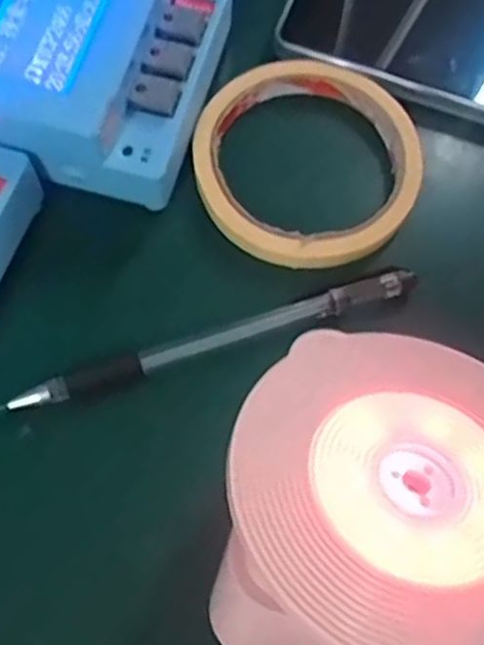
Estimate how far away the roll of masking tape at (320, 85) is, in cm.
28.6
